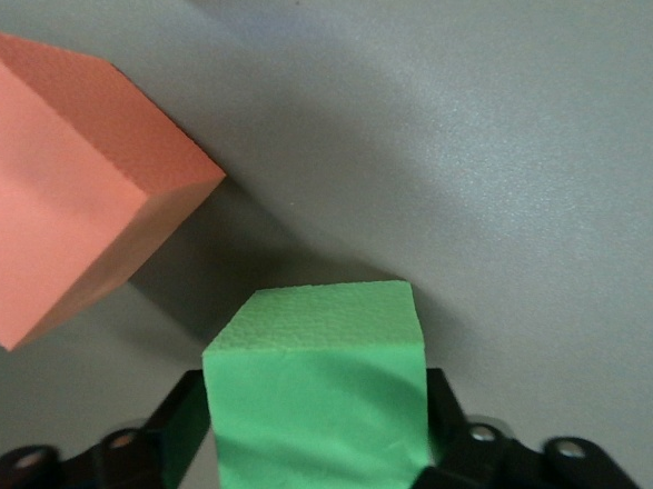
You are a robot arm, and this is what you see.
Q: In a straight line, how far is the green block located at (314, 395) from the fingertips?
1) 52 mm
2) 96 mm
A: 1
